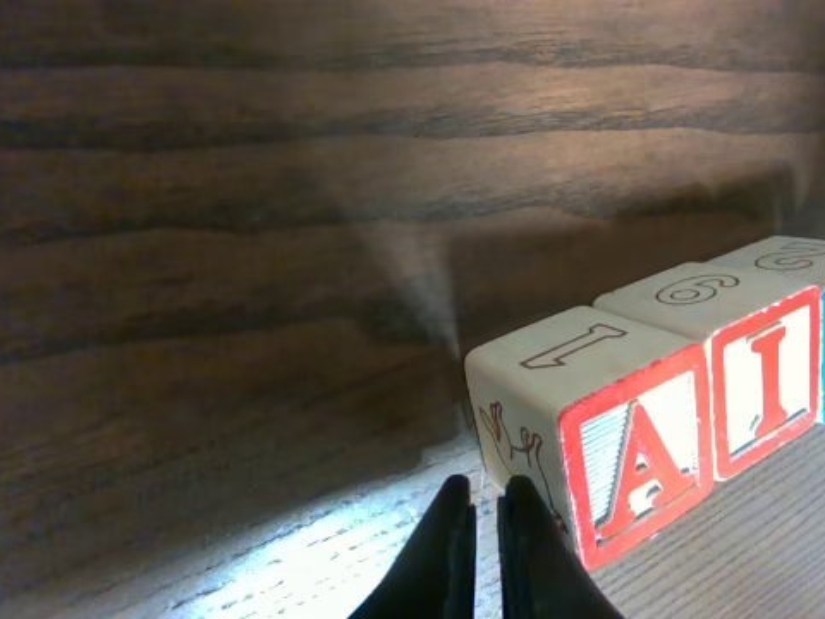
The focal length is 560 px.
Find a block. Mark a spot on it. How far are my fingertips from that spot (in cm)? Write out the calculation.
Where the fingertips would meet: at (477, 508), depth ≈ 9.5 cm
Block: at (588, 384), depth ≈ 8.3 cm
Ahead = object depth - fingertip depth = 8.3 - 9.5 = -1.2 cm
Right of the fingertips ≈ 1.6 cm
Down from the fingertips ≈ -2.3 cm
Straight-line distance = √(ahead² + right² + down²) = √((-1.2)² + 1.6² + (-2.3)²) = 3.0 cm
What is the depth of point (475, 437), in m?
0.108
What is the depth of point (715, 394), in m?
0.093
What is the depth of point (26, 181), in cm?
6.8
